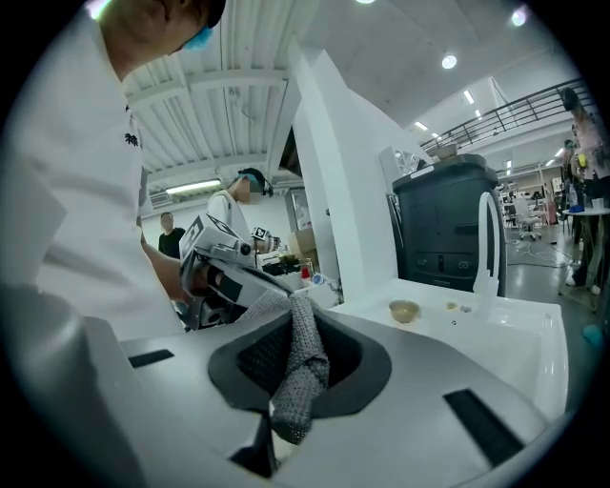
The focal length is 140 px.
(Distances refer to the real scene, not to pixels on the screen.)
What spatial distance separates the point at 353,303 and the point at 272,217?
9.950 feet

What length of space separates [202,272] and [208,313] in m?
0.049

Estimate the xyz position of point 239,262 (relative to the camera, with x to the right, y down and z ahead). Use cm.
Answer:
(-8.6, 2.7, 18.4)

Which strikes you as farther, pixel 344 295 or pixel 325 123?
pixel 344 295

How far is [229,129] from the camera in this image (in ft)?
5.249

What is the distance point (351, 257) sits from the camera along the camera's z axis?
0.678m

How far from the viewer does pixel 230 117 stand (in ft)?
4.628

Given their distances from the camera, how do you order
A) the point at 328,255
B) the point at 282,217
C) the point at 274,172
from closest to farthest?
1. the point at 328,255
2. the point at 274,172
3. the point at 282,217

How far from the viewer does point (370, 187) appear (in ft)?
2.071

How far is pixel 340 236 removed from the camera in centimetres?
73.6

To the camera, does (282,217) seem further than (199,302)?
Yes

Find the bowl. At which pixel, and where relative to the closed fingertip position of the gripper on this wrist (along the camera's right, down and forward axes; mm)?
(403, 312), offset (390, 214, 351)

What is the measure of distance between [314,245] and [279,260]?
0.478 m

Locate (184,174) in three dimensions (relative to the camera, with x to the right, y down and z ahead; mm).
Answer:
(-2158, -1224, 2050)

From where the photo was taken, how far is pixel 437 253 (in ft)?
1.887

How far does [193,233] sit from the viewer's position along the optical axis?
6.65 inches

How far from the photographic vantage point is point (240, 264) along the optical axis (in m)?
0.184

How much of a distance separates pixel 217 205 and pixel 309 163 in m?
1.091

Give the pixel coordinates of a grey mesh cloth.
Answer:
(303, 367)
